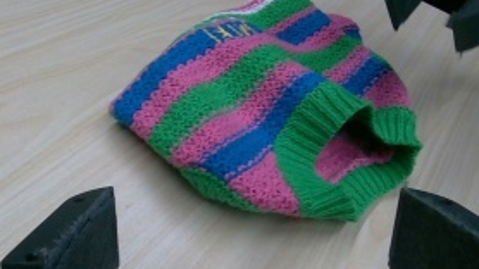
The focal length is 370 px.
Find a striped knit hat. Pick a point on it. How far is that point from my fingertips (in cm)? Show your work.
Where the fingertips would meet: at (256, 207), depth ≈ 11.2 cm
Striped knit hat: at (266, 104), depth ≈ 18.3 cm
Ahead = object depth - fingertip depth = 18.3 - 11.2 = 7.1 cm
Right of the fingertips ≈ 1.2 cm
Down from the fingertips ≈ -4.6 cm
Straight-line distance = √(ahead² + right² + down²) = √(7.1² + 1.2² + (-4.6)²) = 8.5 cm
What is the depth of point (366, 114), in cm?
19.2
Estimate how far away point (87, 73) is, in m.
0.22
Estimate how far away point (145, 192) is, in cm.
17.4
